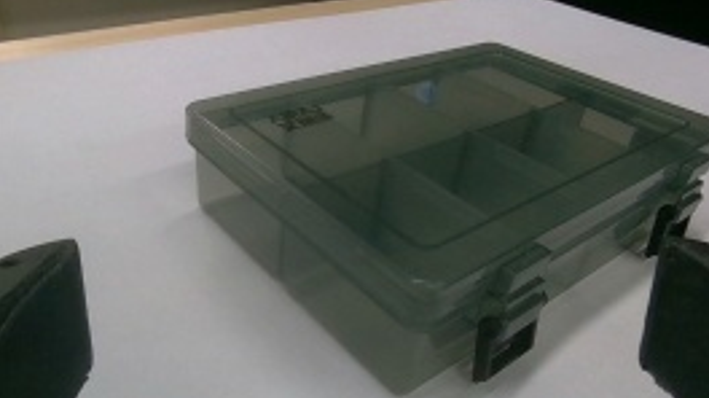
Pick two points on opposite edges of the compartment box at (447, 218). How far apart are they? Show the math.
Actual size: about 19.2 cm
Edges: (252, 257), (708, 168)
Size in the image = sqrt((708 - 252)^2 + (257 - 168)^2) = 465 px
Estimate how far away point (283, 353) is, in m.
0.193
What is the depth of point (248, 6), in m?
1.795
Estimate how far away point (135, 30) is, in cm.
50.3
